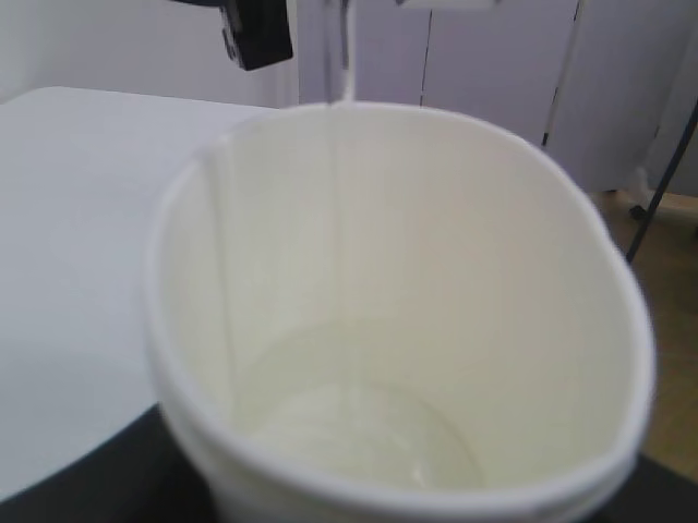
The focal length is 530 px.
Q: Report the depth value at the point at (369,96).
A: 1.83 m
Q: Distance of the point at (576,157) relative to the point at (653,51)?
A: 0.41 m
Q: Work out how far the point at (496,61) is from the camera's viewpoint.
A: 1.75 m
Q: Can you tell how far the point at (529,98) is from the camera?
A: 1.82 m
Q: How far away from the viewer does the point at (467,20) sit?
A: 1.68 m
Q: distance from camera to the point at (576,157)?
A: 1.96 m
